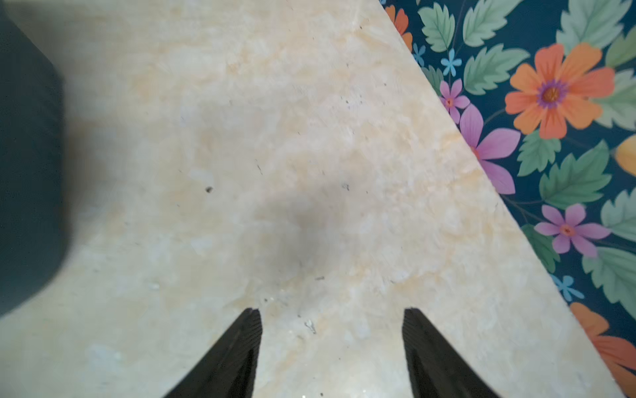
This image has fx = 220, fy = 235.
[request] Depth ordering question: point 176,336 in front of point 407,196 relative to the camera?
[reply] yes
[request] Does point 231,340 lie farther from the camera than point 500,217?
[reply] no
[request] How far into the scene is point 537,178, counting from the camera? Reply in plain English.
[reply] As far as I can tell, point 537,178 is 25.2 centimeters from the camera.
